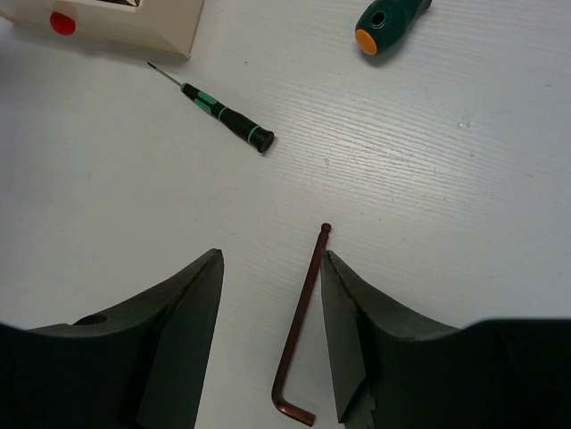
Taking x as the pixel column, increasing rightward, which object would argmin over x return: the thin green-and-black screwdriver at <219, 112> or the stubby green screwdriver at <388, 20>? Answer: the thin green-and-black screwdriver
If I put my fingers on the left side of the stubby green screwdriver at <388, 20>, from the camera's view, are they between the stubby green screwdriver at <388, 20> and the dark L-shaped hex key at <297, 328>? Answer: yes
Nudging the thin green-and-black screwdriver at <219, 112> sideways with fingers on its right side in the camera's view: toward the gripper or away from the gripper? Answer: away from the gripper
